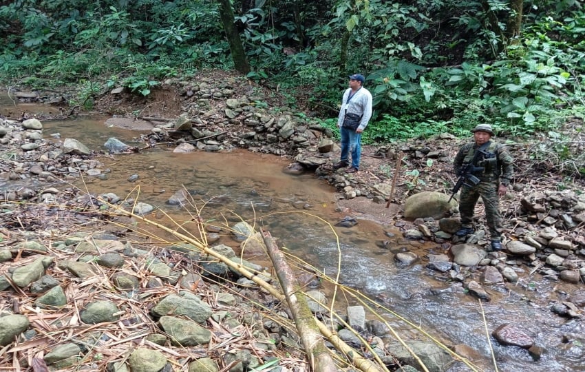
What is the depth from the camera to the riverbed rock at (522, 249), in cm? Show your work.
Edges: (505, 245), (536, 251)
Physical size across the line of sight ≈ 39.7 cm
Apparent size = √((536 - 505)² + (251 - 245)²) = 32 px
Focal length ≈ 360 px
Distance from the camera = focal length × physical size / apparent size = 360 × 39.7 / 32 = 446.6 cm
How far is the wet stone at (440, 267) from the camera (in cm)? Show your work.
Edges: (426, 265), (452, 267)
Physical size across the line of sight ≈ 32.6 cm
Apparent size = √((452 - 426)² + (267 - 265)²) = 26 px
Distance from the camera = focal length × physical size / apparent size = 360 × 32.6 / 26 = 451.4 cm
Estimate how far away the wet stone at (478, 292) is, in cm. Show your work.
Edges: (467, 281), (487, 301)
Physical size across the line of sight ≈ 31.8 cm
Apparent size = √((487 - 467)² + (301 - 281)²) = 28 px
Distance from the camera = focal length × physical size / apparent size = 360 × 31.8 / 28 = 408.9 cm
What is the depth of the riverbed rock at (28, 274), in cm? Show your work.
Edges: (11, 280), (44, 266)
Physical size across the line of sight ≈ 23.5 cm
Apparent size = √((44 - 11)² + (280 - 266)²) = 36 px
Distance from the camera = focal length × physical size / apparent size = 360 × 23.5 / 36 = 235.0 cm
